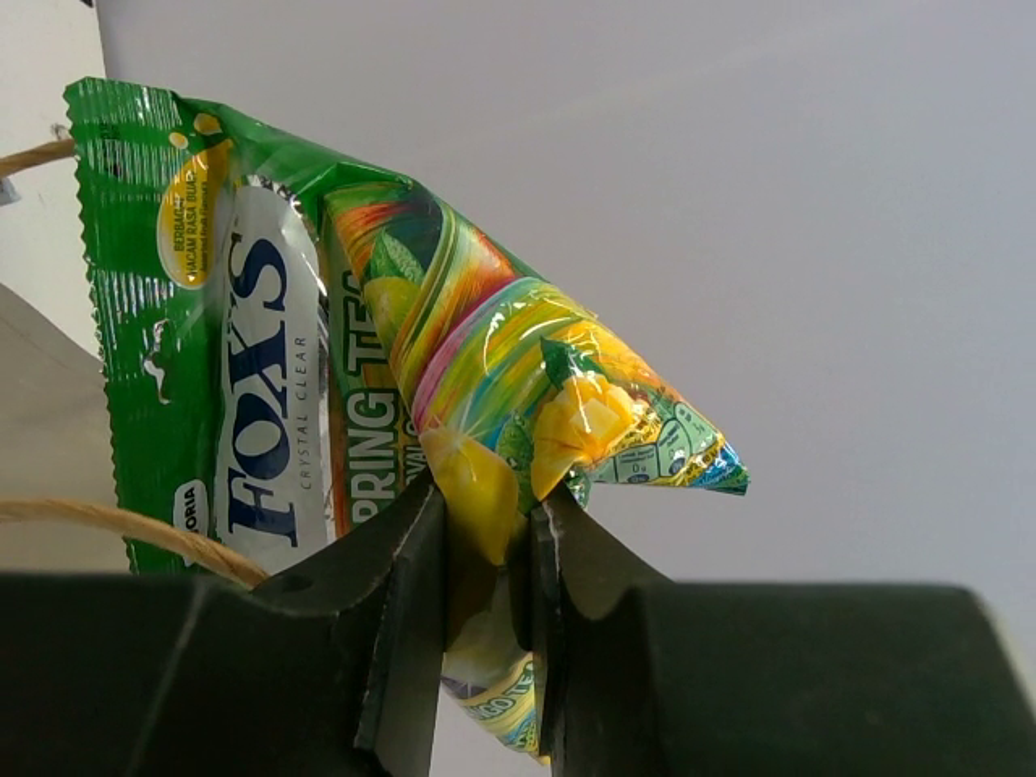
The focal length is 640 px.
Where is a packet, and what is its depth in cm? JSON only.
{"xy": [308, 373], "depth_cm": 13.7}
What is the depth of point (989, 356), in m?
0.429
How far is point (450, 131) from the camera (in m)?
0.521
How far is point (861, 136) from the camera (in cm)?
45.2
